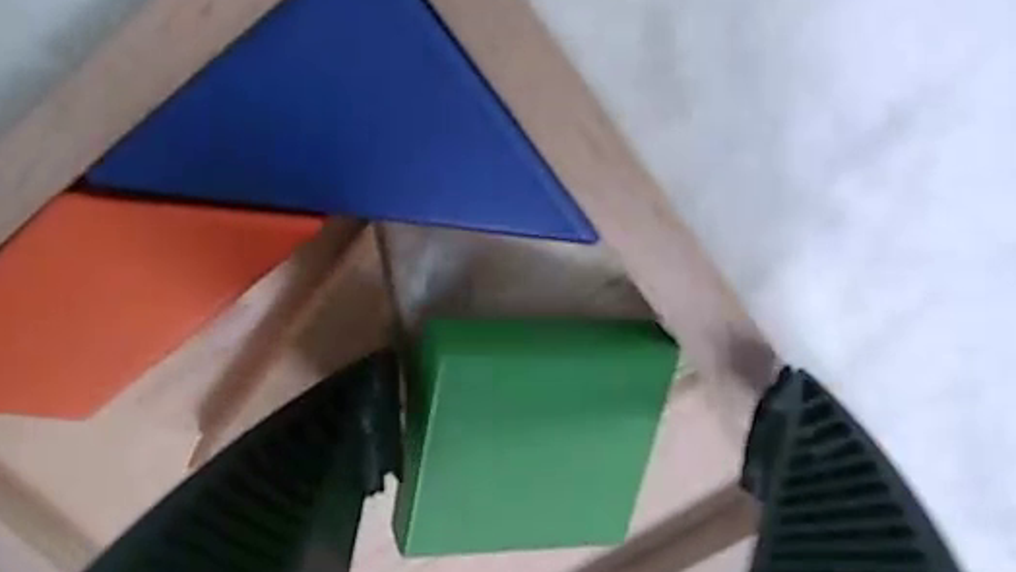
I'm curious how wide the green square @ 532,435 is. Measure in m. Around 0.036 meters
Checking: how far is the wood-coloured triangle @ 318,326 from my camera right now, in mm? Around 128 millimeters
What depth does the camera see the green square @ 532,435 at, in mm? Around 124 millimeters
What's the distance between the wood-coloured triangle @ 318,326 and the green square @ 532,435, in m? Around 0.035 meters
